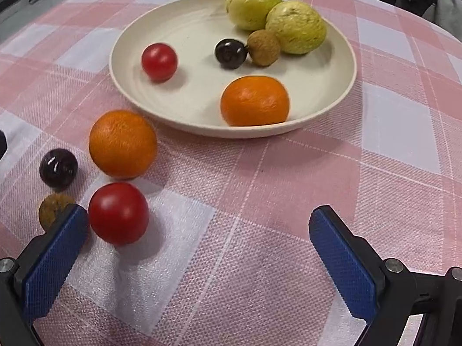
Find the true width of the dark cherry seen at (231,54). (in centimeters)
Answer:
2.5
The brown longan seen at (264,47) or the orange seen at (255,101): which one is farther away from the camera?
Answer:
brown longan
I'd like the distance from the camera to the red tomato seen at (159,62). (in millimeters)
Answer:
191
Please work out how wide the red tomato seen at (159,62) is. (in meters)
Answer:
0.028
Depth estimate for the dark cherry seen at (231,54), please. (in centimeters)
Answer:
19.9
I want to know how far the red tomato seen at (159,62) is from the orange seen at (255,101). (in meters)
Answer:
0.084
